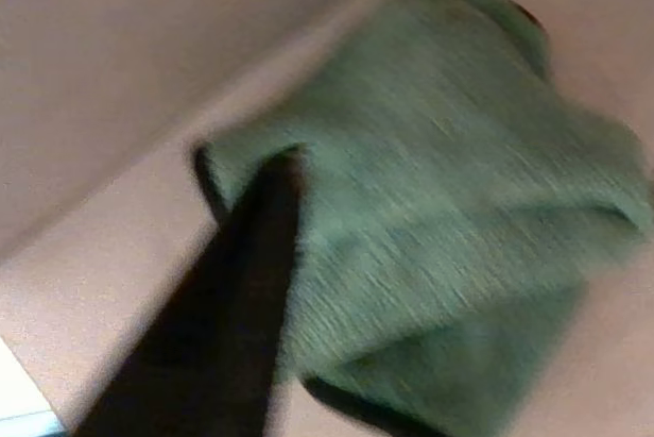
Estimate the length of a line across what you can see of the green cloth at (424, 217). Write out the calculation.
True size ≈ 12.1 cm
Endpoints: (307, 81), (547, 358)
Size in pixels = √((547 - 307)² + (358 - 81)²) = 367 px
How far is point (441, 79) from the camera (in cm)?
20.1
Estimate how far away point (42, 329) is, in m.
0.251
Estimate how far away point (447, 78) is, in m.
0.201
